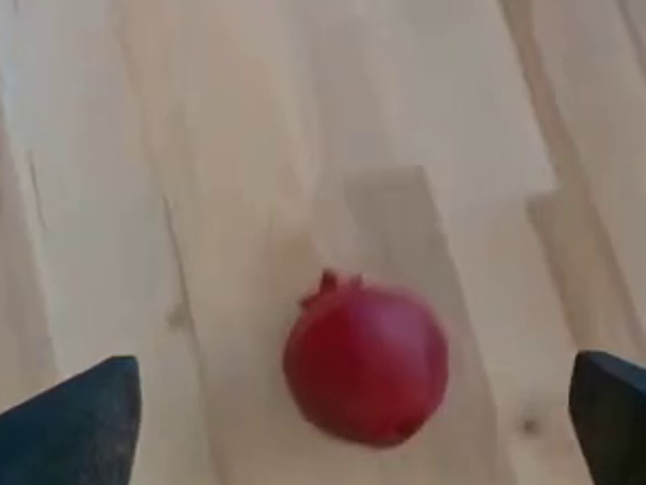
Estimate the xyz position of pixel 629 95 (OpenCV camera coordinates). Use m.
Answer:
(0.109, -0.052, 0.252)

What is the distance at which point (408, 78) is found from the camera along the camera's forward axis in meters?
0.248

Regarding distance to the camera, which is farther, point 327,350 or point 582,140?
point 582,140

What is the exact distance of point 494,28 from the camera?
0.832 feet

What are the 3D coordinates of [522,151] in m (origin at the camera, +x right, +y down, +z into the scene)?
(0.069, -0.031, 0.245)

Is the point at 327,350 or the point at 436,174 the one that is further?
the point at 436,174

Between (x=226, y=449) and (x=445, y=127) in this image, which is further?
(x=445, y=127)

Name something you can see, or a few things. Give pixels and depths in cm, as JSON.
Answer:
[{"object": "round red fruit", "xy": [365, 353], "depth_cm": 18.7}]

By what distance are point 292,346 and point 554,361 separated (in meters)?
0.091

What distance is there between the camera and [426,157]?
242mm

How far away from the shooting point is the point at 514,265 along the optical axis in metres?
0.237

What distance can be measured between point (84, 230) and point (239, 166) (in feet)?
0.182

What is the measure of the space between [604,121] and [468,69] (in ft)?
0.167

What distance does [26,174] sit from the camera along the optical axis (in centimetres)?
23.0

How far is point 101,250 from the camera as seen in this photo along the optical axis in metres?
0.227

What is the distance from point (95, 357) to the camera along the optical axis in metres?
0.220

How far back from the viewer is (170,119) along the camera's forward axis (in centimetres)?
23.8

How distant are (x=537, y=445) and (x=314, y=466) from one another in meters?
0.073
